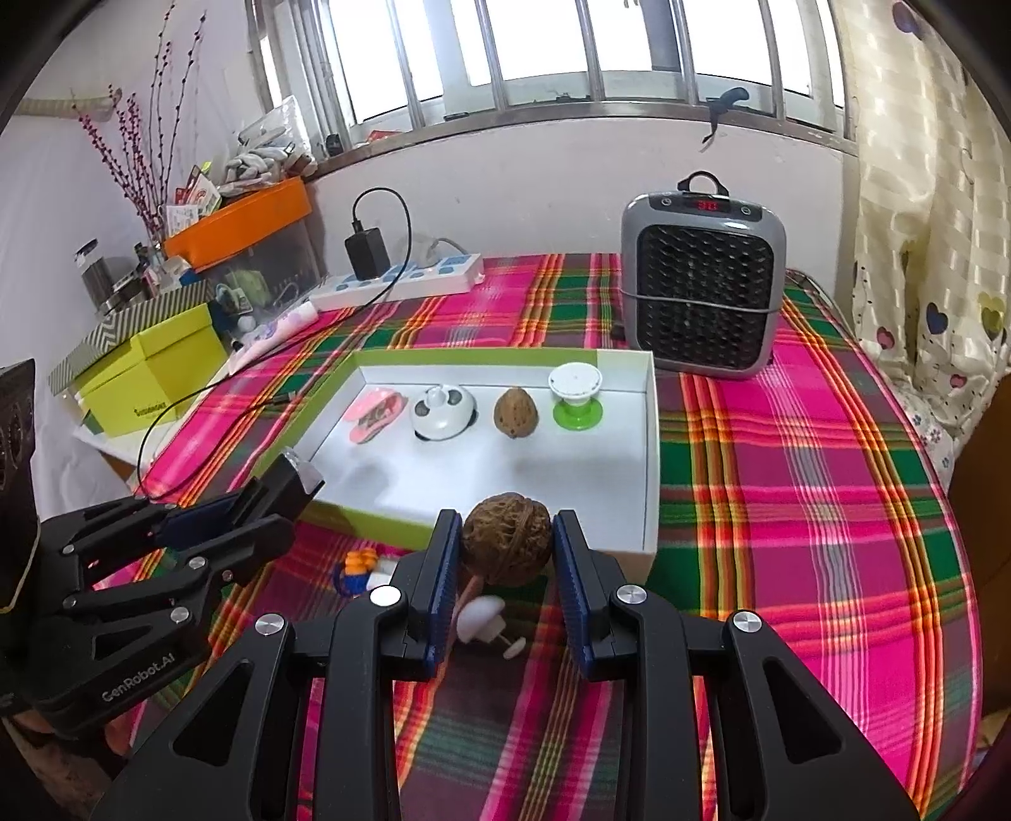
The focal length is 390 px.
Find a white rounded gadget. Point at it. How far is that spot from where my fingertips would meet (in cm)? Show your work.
Where the fingertips would meet: pixel (506, 530), depth ≈ 12.9 cm
White rounded gadget: pixel (442, 410), depth ≈ 25.7 cm
Forward = object depth - fingertip depth = 25.7 - 12.9 = 12.8 cm
Right of the fingertips ≈ -4.1 cm
Down from the fingertips ≈ -4.5 cm
Total distance = √(forward² + right² + down²) = √(12.8² + (-4.1)² + (-4.5)²) = 14.2 cm
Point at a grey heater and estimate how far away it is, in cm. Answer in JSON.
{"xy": [701, 284], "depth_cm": 21.5}
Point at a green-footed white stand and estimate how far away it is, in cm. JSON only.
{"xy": [575, 396], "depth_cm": 22.6}
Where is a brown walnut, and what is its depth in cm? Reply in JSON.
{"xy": [505, 545], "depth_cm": 10.5}
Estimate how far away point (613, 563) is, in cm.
9.1
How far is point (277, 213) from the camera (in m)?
0.470
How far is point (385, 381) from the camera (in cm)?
31.9
